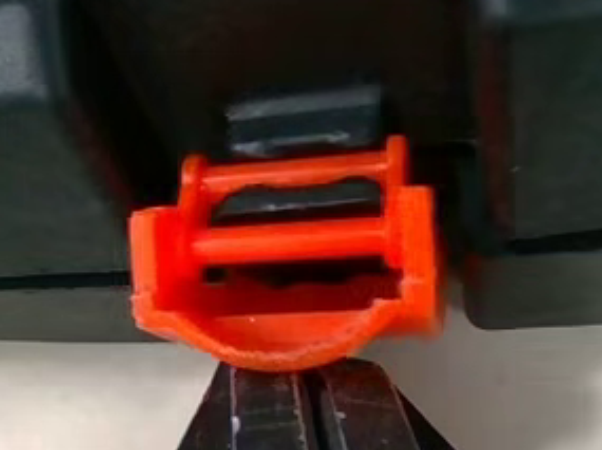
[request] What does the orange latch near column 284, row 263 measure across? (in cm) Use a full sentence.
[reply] A gripper closing on the orange latch near column 284, row 263 needs an opening of about 2.0 cm.
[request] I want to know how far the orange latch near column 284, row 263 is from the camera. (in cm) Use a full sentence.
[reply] The orange latch near column 284, row 263 sits 8.3 cm from the camera.
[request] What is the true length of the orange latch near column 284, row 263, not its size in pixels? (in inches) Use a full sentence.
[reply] A ruler laid along the orange latch near column 284, row 263 would read about 1.1 in.
